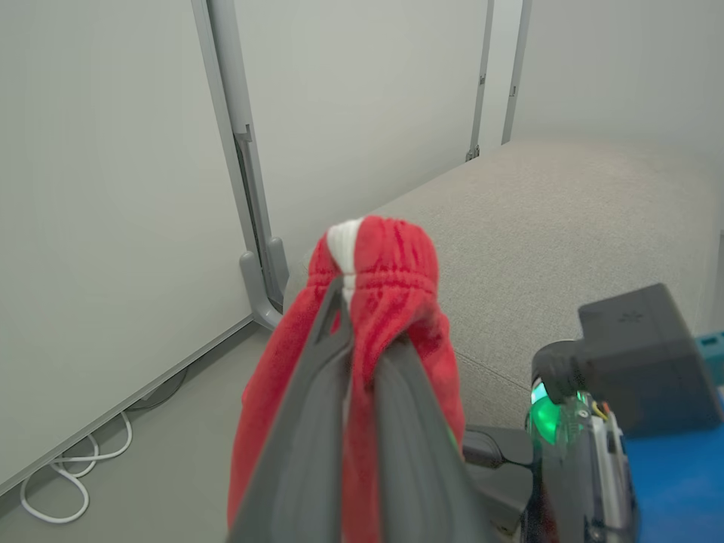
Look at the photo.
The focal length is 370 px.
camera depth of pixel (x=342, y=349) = 0.07 m.
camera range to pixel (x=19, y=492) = 0.63 m.
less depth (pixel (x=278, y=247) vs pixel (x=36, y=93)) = Pixel (x=36, y=93).
